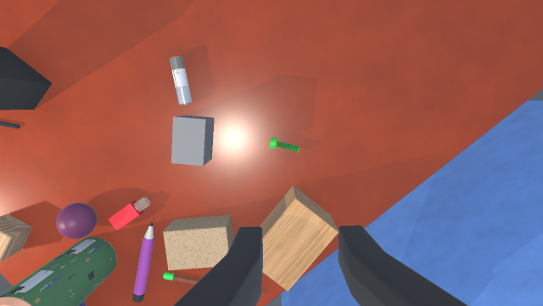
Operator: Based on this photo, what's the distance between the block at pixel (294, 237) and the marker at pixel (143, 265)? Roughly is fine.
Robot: about 19cm
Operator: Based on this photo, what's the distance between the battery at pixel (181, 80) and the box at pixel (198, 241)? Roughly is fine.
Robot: about 17cm
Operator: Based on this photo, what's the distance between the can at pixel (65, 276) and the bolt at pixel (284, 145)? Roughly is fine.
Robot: about 25cm
